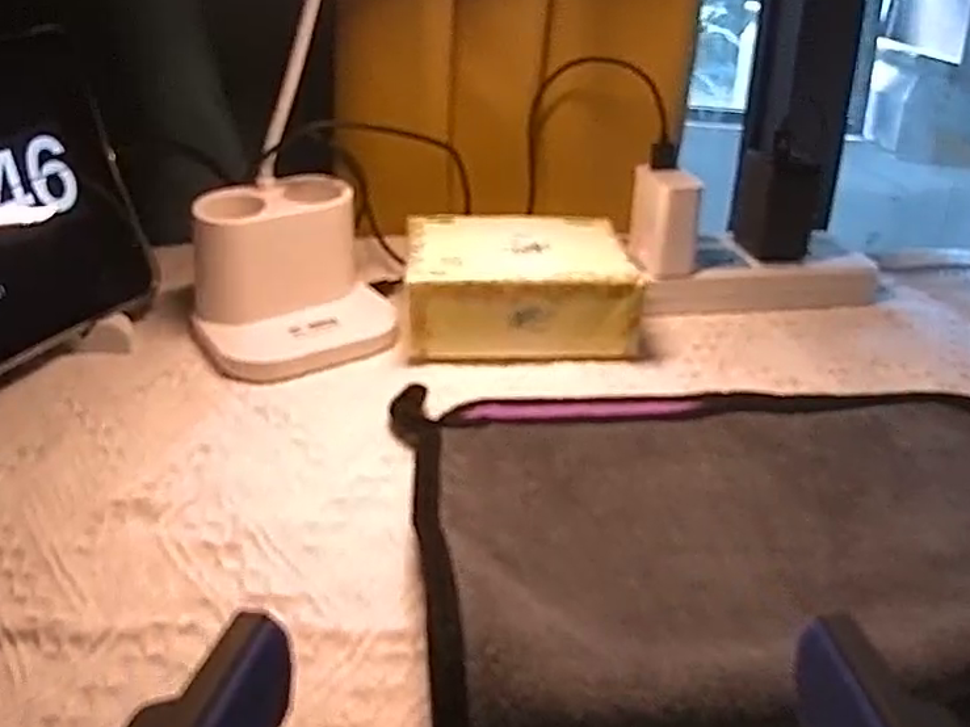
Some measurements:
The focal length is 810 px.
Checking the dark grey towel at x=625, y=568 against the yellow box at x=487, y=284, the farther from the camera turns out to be the yellow box.
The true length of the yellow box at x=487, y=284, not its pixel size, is 11.9 cm.
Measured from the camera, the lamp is 41.5 cm away.
